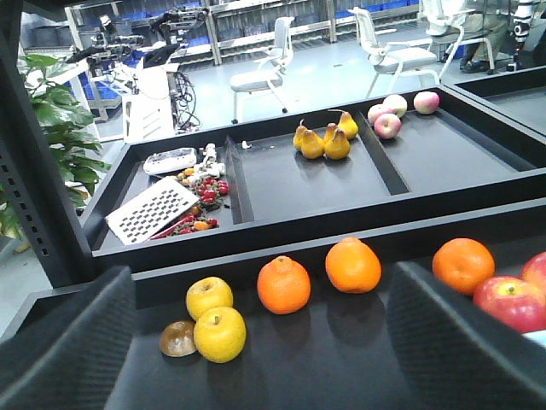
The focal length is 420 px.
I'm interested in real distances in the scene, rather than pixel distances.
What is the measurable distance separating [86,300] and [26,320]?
2.565 ft

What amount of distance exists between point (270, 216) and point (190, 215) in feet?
0.655

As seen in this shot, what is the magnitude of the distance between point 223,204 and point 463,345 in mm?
1062

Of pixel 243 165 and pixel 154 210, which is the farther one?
pixel 243 165

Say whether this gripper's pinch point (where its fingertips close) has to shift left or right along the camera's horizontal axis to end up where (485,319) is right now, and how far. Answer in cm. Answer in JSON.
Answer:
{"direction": "right", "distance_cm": 5.8}

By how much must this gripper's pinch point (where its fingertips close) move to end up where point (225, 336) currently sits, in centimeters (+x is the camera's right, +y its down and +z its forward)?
(-5.7, 19.4, 51.9)

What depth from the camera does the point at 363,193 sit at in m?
1.062

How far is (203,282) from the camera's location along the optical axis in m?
0.748

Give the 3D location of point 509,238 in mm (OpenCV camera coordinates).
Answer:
(466, 98, 811)

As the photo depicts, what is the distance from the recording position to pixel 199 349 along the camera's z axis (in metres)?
0.651

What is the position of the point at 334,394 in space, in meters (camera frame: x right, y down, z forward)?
(0.099, 0.287, 0.592)

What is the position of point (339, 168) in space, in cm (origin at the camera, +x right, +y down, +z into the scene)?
(21.5, -5.2, 120.8)

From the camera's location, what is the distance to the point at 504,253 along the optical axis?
2.577 ft

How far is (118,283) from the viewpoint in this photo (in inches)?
3.95

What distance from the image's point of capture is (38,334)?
0.259 feet

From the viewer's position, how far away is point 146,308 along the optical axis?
80.6cm

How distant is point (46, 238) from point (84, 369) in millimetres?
777

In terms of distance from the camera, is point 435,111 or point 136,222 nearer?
point 136,222

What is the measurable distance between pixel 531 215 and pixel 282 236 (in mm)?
470

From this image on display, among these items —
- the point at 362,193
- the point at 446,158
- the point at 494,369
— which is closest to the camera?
the point at 494,369

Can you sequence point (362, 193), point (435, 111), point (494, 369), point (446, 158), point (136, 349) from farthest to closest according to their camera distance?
point (435, 111)
point (446, 158)
point (362, 193)
point (136, 349)
point (494, 369)

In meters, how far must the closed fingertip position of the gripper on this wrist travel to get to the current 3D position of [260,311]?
0.662

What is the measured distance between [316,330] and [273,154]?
0.765 m

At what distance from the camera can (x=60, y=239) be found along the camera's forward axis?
2.620ft

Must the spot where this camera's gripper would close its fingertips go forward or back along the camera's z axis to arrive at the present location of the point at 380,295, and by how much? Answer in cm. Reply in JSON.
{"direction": "forward", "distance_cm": 52.0}

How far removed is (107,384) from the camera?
0.299 feet

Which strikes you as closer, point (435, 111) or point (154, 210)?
point (154, 210)
